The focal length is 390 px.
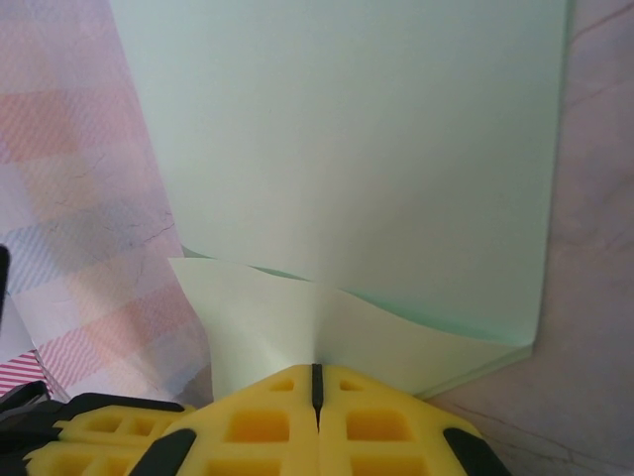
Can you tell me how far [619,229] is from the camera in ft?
0.147

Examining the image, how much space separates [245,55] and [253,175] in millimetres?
24

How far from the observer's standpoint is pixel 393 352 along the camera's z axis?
2.97 inches

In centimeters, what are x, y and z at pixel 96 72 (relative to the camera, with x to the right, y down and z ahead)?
(-6.6, -5.1, 11.7)

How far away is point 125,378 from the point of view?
0.239 m

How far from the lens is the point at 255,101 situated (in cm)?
7.7

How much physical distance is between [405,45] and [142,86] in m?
0.077

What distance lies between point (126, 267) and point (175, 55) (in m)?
0.103

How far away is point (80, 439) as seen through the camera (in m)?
0.118

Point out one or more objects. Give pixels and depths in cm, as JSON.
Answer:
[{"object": "sheet", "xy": [347, 149], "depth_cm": 6.6}]

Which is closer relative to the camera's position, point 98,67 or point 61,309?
point 98,67

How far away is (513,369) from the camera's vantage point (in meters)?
0.060

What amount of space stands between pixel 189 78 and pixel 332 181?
0.044 metres

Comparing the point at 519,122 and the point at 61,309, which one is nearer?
the point at 519,122

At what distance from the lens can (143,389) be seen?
0.221 metres

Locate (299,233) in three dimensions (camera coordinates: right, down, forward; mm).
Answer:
(-3, -1, 82)

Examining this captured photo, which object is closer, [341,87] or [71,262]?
[341,87]

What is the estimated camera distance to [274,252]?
9.0 centimetres
